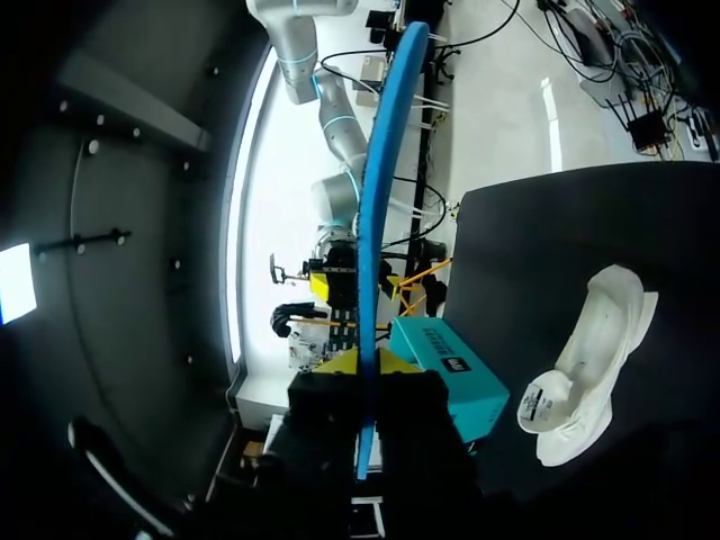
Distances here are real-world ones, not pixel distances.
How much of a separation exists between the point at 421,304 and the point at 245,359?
2960 mm

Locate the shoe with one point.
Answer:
(591, 360)

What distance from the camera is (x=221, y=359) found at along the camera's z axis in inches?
112.99

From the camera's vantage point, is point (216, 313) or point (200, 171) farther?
point (216, 313)

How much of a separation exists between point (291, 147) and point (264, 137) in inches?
18.06

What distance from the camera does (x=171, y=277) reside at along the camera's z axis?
2.31 meters

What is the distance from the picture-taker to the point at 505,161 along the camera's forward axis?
1433 mm

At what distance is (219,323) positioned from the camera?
9.155 ft

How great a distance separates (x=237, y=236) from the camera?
9.657ft

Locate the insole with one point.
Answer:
(383, 215)

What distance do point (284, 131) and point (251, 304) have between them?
2539 millimetres

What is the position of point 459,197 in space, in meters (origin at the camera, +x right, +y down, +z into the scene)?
(0.909, -0.646, 2.179)

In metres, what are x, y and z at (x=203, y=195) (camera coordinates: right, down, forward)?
(-2.184, -0.888, 2.487)

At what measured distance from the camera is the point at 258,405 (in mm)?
2797

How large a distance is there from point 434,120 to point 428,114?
0.968ft

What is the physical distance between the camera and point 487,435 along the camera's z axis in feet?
1.19

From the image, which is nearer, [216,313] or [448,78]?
[448,78]

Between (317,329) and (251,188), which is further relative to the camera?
(317,329)

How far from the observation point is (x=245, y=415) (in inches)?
111.00
